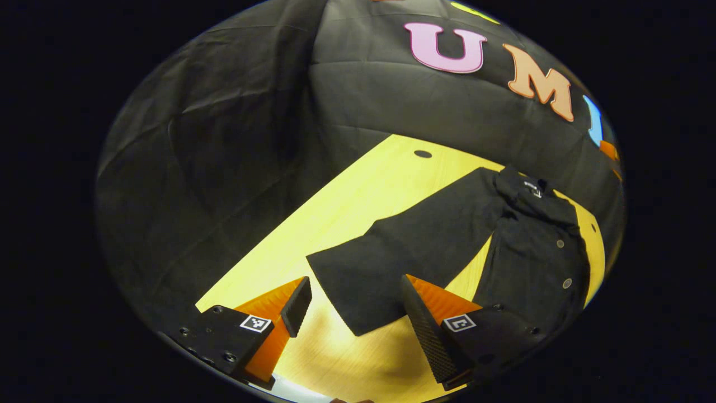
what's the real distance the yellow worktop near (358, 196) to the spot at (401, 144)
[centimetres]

30.7

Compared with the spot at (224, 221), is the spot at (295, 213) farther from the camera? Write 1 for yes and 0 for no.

0

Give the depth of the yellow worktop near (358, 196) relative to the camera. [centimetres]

30.1

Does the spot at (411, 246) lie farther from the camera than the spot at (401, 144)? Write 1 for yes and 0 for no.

0

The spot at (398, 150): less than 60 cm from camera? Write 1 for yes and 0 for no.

1

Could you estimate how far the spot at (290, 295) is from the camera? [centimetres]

10.2

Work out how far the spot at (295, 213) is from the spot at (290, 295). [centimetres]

18.1

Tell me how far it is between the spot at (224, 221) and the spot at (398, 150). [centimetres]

60.7

